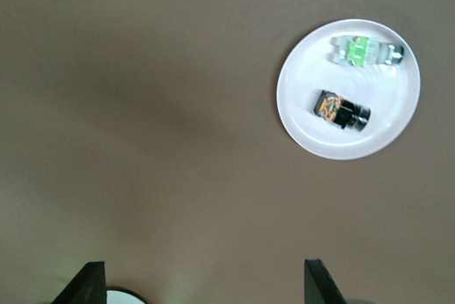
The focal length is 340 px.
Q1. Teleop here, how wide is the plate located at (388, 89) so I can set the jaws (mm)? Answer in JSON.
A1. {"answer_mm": 183}

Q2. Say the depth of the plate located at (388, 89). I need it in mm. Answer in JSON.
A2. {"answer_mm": 448}

